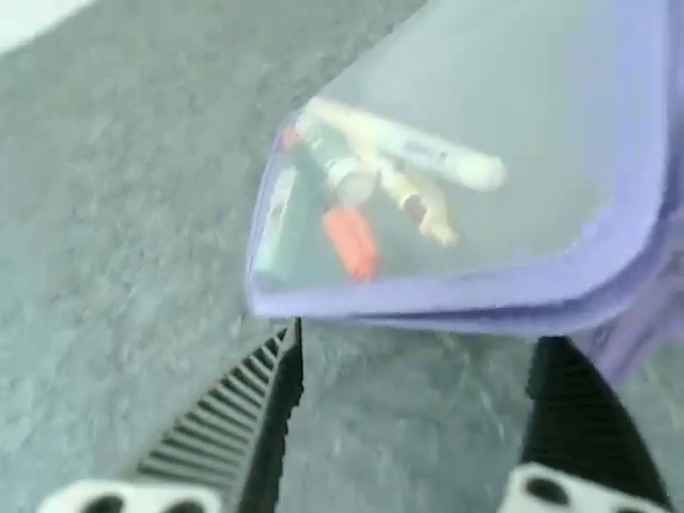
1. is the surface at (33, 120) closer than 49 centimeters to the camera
Yep.
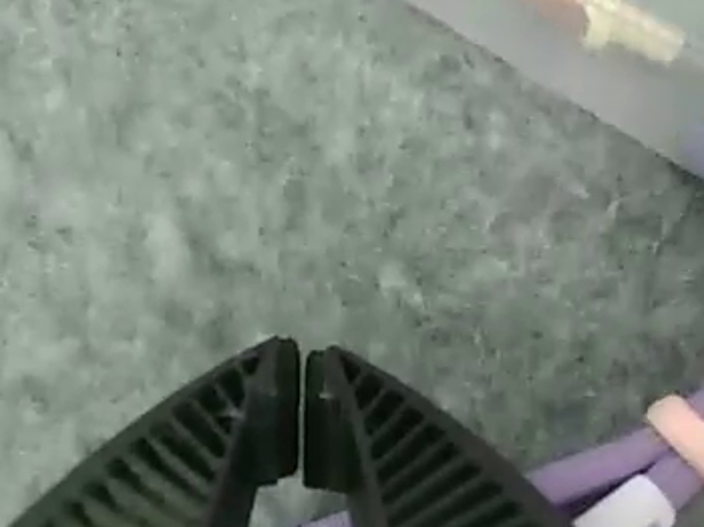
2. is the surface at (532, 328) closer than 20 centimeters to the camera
Yep.
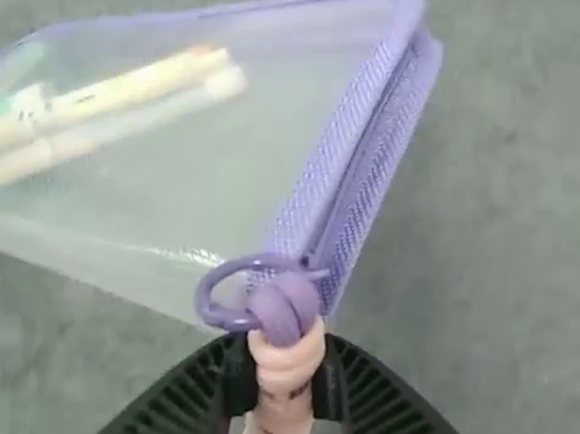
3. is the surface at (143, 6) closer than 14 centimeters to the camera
Nope.
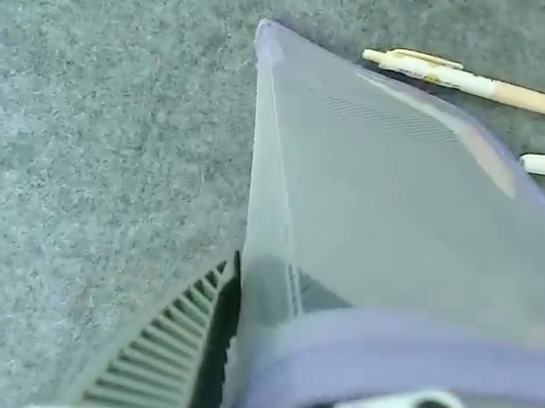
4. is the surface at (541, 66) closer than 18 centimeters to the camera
Nope.
